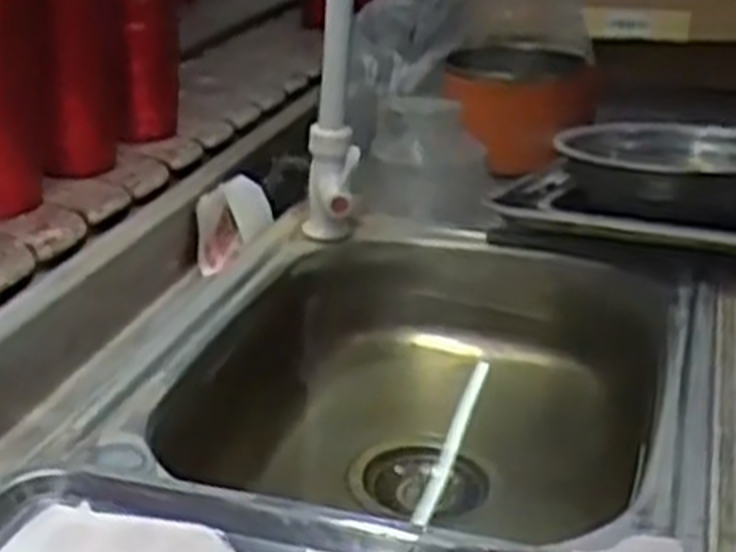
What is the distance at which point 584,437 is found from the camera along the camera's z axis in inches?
31.79

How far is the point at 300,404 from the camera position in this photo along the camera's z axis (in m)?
0.99

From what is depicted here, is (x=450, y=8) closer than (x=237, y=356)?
No

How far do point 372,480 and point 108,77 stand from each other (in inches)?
18.45

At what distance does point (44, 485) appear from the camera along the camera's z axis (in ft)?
1.87

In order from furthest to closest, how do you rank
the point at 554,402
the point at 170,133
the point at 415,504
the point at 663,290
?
1. the point at 170,133
2. the point at 663,290
3. the point at 554,402
4. the point at 415,504

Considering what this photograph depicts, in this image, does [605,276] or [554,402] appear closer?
[554,402]

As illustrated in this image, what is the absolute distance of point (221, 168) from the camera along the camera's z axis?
1.01m

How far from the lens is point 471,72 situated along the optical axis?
109.2cm

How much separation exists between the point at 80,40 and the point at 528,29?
1.678ft

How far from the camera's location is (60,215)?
89.1 cm

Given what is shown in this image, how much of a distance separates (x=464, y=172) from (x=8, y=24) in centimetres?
38.7

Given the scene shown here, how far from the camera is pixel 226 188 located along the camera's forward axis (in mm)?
936

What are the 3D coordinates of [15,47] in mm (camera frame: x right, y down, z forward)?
(-275, -178, 884)

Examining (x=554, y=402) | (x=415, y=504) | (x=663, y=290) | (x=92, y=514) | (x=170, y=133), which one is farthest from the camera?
(x=170, y=133)

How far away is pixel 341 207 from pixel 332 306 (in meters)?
0.10

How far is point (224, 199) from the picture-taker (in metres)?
0.93

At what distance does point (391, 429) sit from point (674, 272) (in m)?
0.26

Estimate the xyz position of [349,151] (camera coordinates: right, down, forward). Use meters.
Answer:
(-0.015, -0.095, 0.886)

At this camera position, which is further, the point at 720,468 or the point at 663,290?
the point at 663,290

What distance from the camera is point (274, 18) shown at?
158.8 cm

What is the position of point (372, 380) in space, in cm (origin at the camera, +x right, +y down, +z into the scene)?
(0.2, 7.7, 84.8)

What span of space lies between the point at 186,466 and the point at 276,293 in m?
0.18
